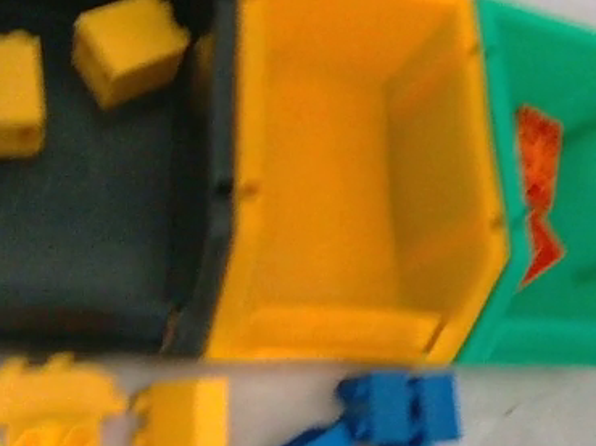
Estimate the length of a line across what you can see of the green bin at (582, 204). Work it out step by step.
Actual size ≈ 18.3 cm
Edge pixels: (573, 364), (592, 28)
Size in pixels = √((592 - 573)² + (364 - 28)²) = 337 px
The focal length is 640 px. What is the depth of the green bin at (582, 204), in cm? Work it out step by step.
Depth = focal length · actual size / size in pixels = 640 · 18.3 / 337 = 34.8 cm
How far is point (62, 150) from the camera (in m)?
0.29
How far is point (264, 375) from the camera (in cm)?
29.9
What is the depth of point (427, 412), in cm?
29.1
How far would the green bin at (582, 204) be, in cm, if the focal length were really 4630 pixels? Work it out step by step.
Depth = focal length · actual size / size in pixels = 4630 · 18.3 / 337 = 251.4 cm
